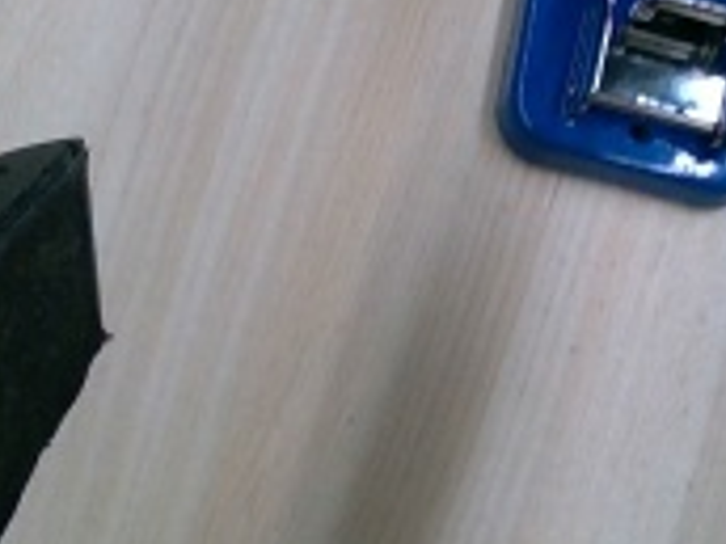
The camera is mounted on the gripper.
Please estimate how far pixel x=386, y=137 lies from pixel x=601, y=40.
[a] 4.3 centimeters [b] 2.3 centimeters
[a] 4.3 centimeters
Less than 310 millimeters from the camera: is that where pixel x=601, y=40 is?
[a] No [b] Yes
[b] Yes
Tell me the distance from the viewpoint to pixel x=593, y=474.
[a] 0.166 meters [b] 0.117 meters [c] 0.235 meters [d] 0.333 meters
[a] 0.166 meters
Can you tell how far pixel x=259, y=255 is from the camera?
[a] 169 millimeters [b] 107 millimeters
[a] 169 millimeters
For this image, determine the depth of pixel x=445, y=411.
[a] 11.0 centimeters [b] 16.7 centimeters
[b] 16.7 centimeters
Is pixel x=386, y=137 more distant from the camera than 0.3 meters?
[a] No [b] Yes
[a] No
